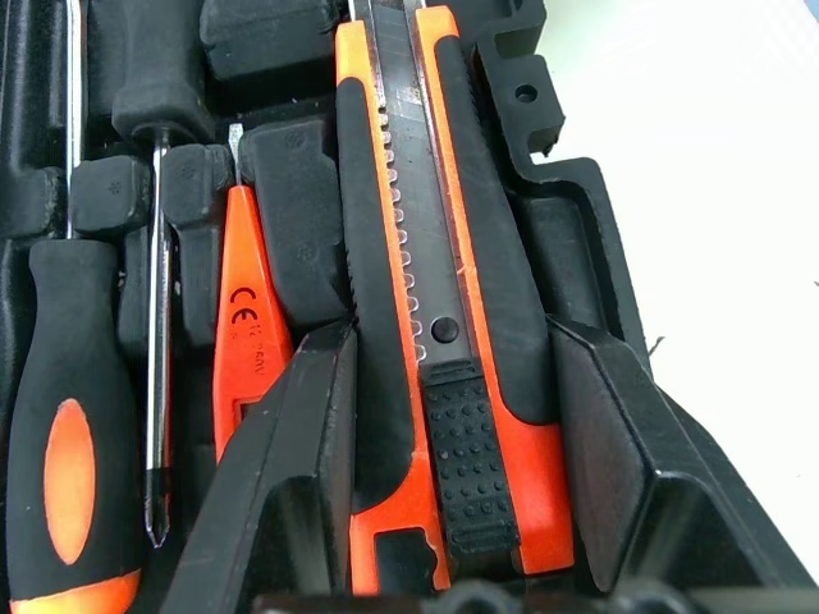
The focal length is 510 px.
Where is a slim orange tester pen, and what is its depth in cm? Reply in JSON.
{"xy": [250, 321], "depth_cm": 10.7}
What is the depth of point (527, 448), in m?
0.093
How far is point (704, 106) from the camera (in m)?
0.139
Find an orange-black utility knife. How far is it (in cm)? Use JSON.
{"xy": [435, 255], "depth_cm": 10.2}
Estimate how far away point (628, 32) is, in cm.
14.9
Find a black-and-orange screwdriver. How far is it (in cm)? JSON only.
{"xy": [69, 448], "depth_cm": 9.9}
